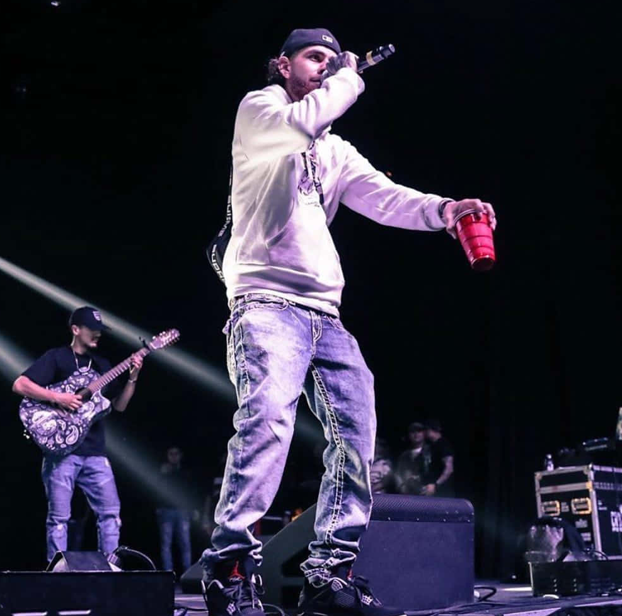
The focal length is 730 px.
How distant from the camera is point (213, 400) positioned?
10.1 metres

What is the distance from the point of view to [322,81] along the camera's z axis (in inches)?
92.3

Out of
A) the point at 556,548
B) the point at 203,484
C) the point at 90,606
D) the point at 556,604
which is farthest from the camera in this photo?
the point at 203,484

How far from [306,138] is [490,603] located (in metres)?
1.88

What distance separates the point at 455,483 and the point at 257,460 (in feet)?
22.9

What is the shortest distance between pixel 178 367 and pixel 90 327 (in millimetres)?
4820

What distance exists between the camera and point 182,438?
32.8 ft

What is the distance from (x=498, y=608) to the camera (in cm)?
252

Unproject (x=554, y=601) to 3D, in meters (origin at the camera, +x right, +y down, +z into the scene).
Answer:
(0.98, 1.18, 2.88)

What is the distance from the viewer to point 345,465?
7.36 feet

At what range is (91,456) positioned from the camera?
486 centimetres

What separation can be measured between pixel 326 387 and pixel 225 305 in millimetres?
7526

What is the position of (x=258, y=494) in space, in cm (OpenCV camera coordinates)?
(-14, 51, 199)

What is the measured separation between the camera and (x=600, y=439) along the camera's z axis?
5.91m

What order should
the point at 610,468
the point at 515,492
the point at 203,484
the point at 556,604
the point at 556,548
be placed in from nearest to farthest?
the point at 556,604
the point at 556,548
the point at 610,468
the point at 515,492
the point at 203,484

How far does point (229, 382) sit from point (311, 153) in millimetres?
7553

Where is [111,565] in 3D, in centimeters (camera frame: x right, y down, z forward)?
(-60, 77, 218)

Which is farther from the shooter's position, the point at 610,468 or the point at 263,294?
the point at 610,468

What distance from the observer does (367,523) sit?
2290 millimetres

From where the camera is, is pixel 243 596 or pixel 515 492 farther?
pixel 515 492

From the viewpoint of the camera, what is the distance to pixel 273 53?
8121 mm

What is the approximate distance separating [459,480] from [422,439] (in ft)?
4.21
